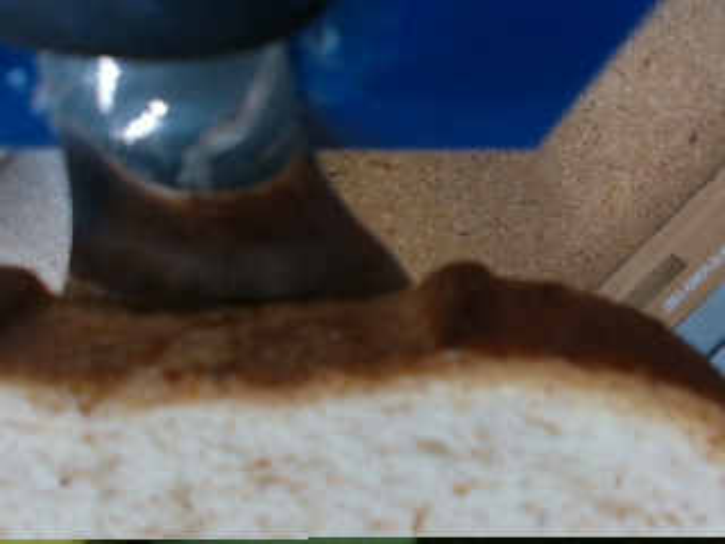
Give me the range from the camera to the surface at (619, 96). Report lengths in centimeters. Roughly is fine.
21 centimeters
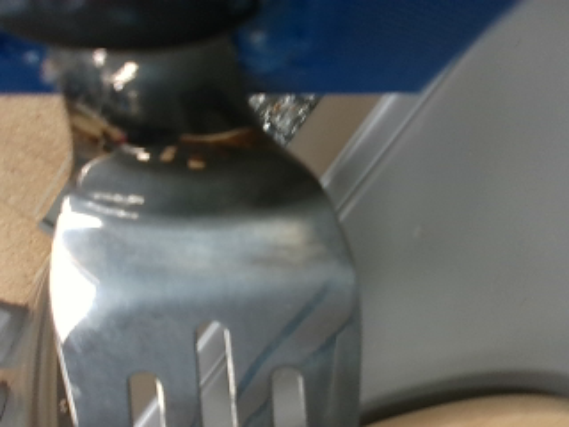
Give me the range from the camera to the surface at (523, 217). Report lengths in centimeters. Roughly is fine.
15 centimeters
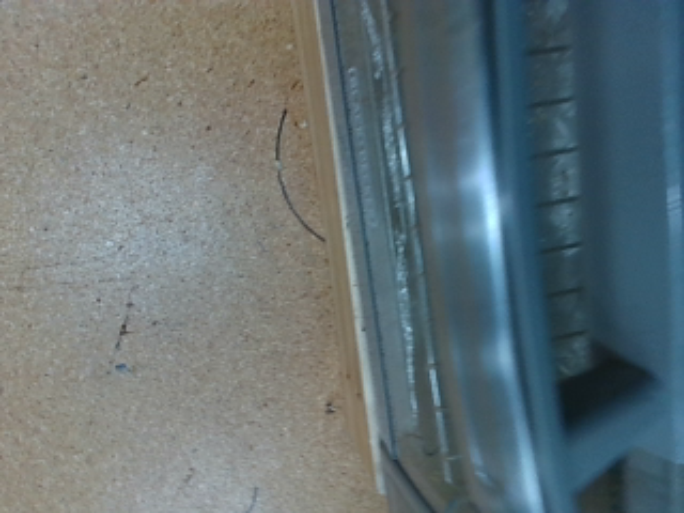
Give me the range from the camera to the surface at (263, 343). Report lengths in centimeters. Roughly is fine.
37 centimeters
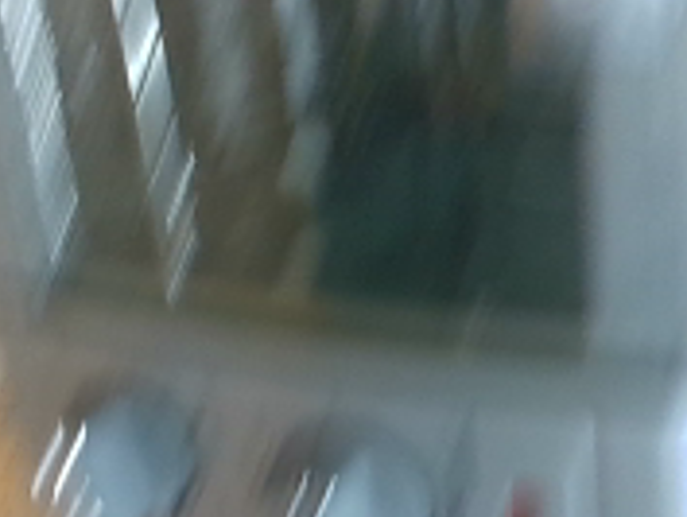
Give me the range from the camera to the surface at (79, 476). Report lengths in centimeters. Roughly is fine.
27 centimeters
